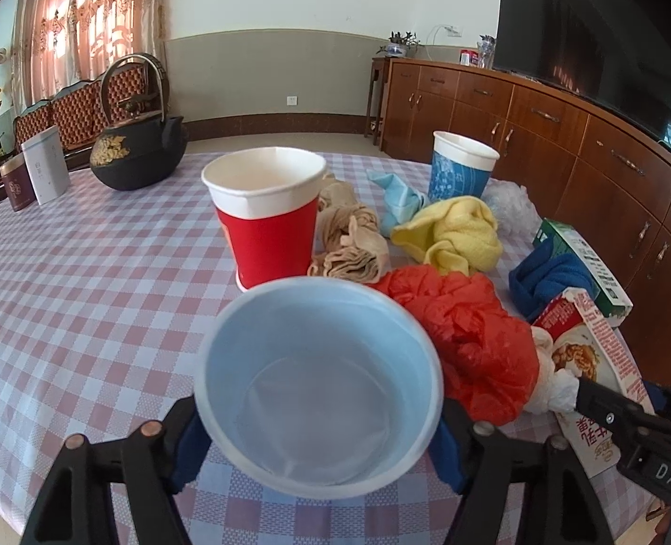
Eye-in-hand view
[request] Looking at this photo, what's the depth of the pale blue cup at pixel <318, 388>? Tell me briefly.
[reply] The camera is 12.8 cm from the pale blue cup at pixel <318, 388>.
[request] So how far away from us is point <116, 445> in this picture? Tell me briefly.
[reply] Depth: 5.6 cm.
[request] Range to point <148, 331>? Tell me briefly.
[reply] Roughly 14.8 cm from the viewpoint.
[request] Checking: how far is point <235, 80> from my camera right now? Tell me briefly.
[reply] Looks like 191.6 cm.
[request] please estimate depth for point <526, 98>
Tell me briefly.
[reply] The depth is 80.0 cm.
[request] Taking 30 cm as the threshold, is point <559, 313> beyond it from the camera? (yes/no)
[reply] no
[request] How much distance separates the camera from point <501, 267>? Tell me briefly.
[reply] It's roughly 23.4 cm from the lens.
